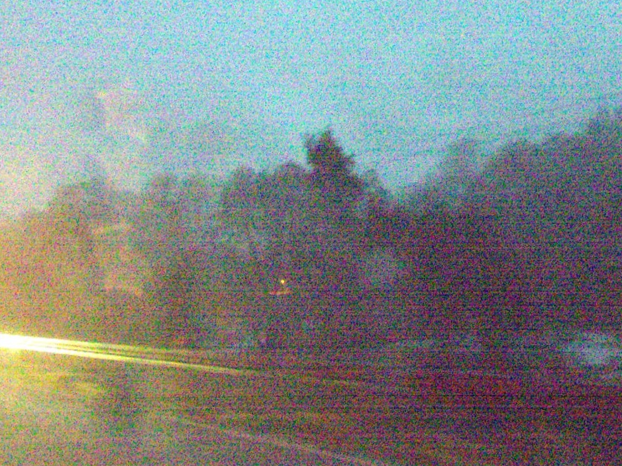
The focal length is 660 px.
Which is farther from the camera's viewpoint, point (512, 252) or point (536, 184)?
point (512, 252)

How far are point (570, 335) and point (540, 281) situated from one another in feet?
11.3

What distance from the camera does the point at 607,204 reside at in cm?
3898

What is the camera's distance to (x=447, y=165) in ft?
136

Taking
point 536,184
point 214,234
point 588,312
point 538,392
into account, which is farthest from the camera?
point 214,234

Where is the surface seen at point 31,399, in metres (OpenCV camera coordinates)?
(-4.46, 2.65, 11.52)

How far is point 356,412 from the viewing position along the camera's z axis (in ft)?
129

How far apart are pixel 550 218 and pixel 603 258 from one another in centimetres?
796

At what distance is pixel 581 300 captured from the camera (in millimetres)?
34975

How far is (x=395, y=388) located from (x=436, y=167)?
56.9 feet

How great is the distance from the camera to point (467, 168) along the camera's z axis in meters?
41.9

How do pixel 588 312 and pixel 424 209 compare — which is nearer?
pixel 588 312

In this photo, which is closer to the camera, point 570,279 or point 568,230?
point 570,279

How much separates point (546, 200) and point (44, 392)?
1433 inches

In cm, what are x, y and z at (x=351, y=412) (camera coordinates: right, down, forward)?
(233, 1001, 3768)

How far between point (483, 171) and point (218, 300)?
42488 millimetres

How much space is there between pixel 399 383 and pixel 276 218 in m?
26.5

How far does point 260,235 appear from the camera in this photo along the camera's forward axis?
73.1 metres

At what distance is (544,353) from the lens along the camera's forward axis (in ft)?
114

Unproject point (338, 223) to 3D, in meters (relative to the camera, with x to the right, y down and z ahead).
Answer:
(2.97, -0.95, 69.06)

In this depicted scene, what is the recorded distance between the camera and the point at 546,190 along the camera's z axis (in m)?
42.6

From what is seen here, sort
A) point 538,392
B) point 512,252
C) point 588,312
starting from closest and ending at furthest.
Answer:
point 588,312 → point 538,392 → point 512,252

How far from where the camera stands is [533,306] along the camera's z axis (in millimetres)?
33570
